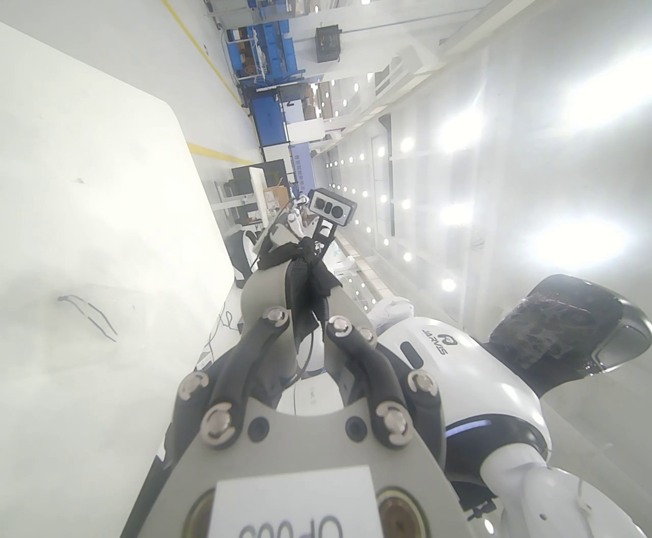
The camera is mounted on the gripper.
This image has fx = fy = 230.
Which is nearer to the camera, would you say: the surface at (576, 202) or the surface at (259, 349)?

The surface at (259, 349)

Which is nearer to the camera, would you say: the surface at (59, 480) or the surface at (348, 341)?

The surface at (348, 341)

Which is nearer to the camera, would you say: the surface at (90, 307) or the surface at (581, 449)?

The surface at (90, 307)

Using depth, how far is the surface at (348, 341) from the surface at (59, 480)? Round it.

0.38m

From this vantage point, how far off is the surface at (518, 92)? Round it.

3.52m

